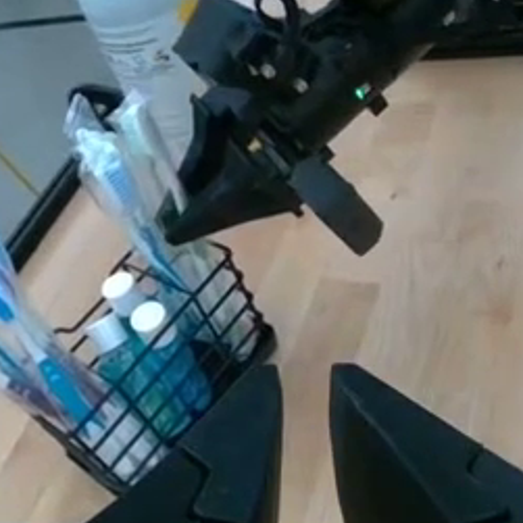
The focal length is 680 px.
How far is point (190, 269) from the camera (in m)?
0.42
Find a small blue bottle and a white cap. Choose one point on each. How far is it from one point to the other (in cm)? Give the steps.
Small blue bottle: at (169, 365), depth ≈ 41.8 cm
White cap: at (151, 315), depth ≈ 40.7 cm
Offset across the image ≈ 3.3 cm
Depth offset = 41.8 − 40.7 = 1.1 cm
Distance = √(offset across the image² + depth offset²) = √(3.3² + 1.1²) = 3.5 cm
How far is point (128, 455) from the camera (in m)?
0.41
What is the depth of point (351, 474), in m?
0.09
